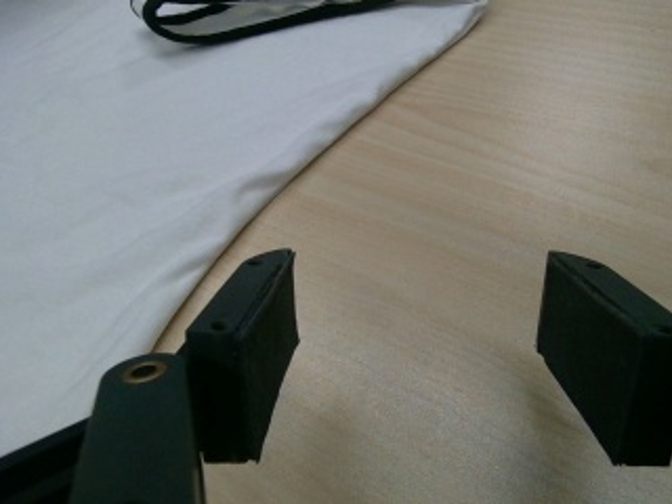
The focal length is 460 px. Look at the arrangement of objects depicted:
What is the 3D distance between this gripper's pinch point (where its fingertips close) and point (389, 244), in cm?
4.0

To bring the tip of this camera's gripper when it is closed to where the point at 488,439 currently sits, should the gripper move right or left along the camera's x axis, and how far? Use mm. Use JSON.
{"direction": "right", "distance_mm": 19}

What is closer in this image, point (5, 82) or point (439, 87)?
point (439, 87)

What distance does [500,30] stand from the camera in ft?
0.713

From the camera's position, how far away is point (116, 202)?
0.184 metres

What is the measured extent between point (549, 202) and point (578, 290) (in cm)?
7.9

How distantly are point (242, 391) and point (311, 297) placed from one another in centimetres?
7.3

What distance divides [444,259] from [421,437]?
55 mm

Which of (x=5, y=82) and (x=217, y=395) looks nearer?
(x=217, y=395)

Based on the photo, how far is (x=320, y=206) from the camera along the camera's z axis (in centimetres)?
16.5

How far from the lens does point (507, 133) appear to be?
172 mm

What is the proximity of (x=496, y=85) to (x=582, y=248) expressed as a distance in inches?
3.58

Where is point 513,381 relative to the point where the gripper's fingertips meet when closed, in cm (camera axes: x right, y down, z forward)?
(2.8, 2.5, 0.4)

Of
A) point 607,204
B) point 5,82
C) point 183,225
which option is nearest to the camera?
point 607,204

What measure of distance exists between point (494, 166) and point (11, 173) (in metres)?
0.202

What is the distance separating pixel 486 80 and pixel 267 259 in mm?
149

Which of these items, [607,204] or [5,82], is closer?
[607,204]

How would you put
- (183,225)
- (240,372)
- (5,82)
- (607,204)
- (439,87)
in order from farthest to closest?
(5,82), (439,87), (183,225), (607,204), (240,372)

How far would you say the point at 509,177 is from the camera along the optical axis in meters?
0.158

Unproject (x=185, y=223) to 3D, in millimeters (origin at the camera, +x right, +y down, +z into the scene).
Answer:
(-54, -10, 169)

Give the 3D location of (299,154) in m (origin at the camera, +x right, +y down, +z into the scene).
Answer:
(-0.014, -0.039, 0.184)

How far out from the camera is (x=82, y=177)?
19.7 cm

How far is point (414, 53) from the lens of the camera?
21.5cm

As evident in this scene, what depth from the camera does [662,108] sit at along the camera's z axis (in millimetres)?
166

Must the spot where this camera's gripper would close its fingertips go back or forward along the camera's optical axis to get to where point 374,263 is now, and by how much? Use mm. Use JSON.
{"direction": "forward", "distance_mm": 34}

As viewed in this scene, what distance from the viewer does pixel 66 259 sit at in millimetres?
169

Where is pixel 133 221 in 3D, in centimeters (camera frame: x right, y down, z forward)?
(-7.5, -1.1, 17.5)
